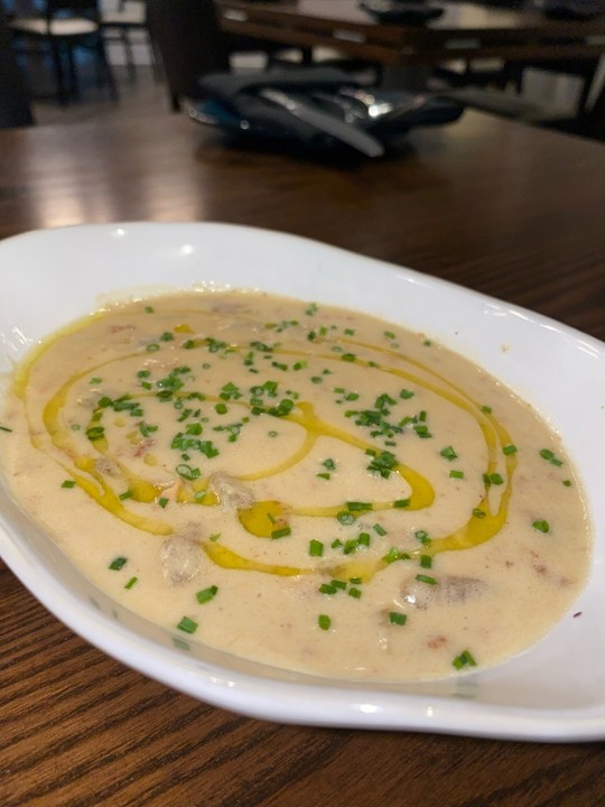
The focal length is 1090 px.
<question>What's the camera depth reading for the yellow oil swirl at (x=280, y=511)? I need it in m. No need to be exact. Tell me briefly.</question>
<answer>Maybe 0.30 meters.</answer>
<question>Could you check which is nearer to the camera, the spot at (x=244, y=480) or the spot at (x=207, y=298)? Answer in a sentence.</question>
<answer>It's the spot at (x=244, y=480).</answer>
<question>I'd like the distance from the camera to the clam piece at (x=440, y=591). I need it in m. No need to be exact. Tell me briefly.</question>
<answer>Looks like 0.28 meters.</answer>
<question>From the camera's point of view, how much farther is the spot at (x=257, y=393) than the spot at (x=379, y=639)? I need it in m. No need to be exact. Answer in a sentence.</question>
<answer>My estimate is 0.05 meters.</answer>
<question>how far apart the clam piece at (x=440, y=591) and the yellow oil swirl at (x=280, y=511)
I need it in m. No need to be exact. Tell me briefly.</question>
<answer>About 0.05 meters.</answer>
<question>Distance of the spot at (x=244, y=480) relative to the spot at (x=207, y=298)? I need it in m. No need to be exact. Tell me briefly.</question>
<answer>About 0.08 meters apart.</answer>
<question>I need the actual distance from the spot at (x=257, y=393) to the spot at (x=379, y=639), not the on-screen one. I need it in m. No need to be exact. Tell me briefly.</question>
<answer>Around 0.08 meters, point to point.</answer>
